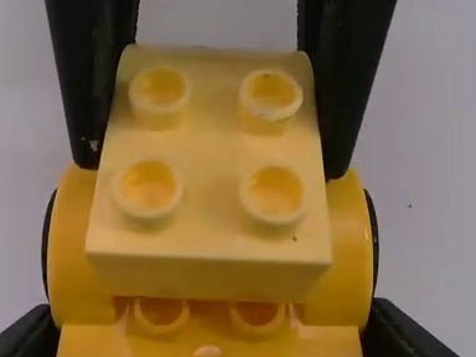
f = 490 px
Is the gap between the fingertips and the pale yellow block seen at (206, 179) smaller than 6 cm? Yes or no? yes
